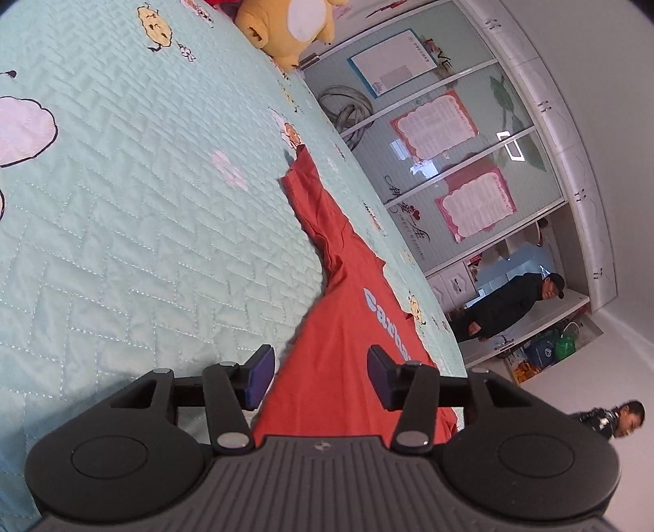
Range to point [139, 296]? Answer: 5.1 inches
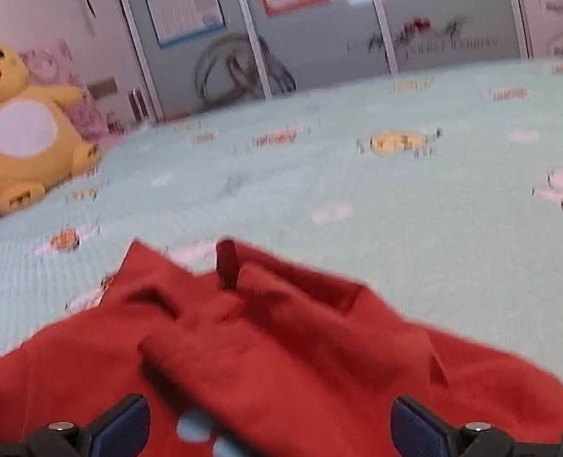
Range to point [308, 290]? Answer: 12.4 inches
